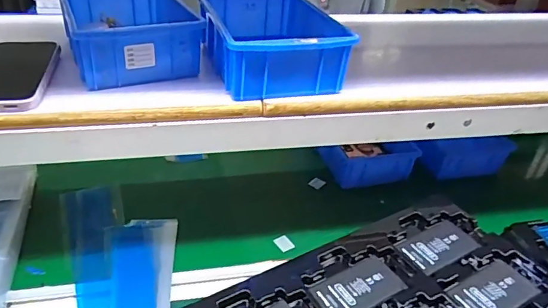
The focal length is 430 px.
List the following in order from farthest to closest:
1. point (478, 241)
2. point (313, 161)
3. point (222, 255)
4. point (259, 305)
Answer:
point (313, 161) → point (222, 255) → point (478, 241) → point (259, 305)

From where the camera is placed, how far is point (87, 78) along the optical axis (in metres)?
0.415

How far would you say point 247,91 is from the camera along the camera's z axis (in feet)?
1.409

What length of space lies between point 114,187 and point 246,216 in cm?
20.2

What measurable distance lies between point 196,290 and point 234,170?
249 mm

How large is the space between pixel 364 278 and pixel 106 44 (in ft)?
1.089

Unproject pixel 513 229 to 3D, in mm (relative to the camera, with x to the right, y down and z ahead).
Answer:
(311, 97, 599)

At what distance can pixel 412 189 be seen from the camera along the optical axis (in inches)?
28.32

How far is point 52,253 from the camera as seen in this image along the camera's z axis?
0.538 meters

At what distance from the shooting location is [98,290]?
1.636ft

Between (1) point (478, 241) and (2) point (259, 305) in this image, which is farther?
(1) point (478, 241)

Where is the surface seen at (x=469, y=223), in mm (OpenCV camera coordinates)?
(209, 74, 487)

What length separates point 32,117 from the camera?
1.246 feet

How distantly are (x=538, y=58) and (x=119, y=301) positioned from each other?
87.3cm

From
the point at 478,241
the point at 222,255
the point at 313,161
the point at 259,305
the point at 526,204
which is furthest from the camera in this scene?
the point at 526,204

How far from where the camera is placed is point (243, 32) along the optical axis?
1.885 feet

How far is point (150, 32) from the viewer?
0.422 metres

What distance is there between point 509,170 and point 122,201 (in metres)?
0.993

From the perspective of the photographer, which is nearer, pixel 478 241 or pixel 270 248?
pixel 478 241

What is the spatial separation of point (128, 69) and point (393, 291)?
0.331 meters

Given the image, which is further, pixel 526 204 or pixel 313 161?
pixel 526 204

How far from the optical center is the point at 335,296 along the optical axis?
1.296 feet

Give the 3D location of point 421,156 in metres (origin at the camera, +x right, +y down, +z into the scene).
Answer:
(0.237, 0.003, 0.729)
